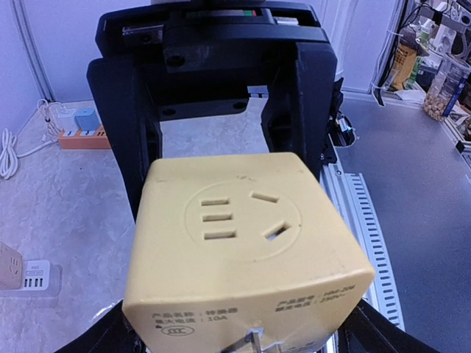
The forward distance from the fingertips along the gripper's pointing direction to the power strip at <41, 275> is 131 mm.
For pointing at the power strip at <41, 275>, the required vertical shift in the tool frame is down.
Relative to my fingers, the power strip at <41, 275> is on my left.
